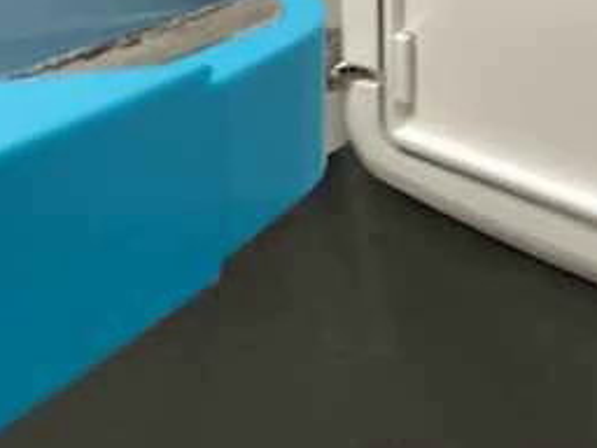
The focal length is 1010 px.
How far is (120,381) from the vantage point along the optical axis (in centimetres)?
40.2

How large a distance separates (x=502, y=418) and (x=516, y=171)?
0.404 feet

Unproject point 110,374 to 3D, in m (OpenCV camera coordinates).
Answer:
(-0.072, 0.058, 0.406)

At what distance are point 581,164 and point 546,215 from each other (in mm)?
29

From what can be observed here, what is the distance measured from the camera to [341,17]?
0.50 m

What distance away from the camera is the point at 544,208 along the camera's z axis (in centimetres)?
43.1

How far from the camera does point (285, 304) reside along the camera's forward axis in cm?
43.6

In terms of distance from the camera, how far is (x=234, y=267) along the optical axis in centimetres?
46.7

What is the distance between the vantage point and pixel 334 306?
0.43 m

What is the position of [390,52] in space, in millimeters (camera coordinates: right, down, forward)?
(44, -82, 477)

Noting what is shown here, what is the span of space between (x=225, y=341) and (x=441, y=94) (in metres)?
0.15

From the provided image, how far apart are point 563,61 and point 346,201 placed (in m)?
0.14

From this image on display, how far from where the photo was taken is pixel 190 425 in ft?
1.23

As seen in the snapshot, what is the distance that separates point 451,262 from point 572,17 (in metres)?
0.12

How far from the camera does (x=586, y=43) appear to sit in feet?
1.28

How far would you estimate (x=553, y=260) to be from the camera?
43.8 cm

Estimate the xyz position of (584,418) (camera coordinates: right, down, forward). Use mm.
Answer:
(100, 68, 357)

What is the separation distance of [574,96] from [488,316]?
0.10 meters
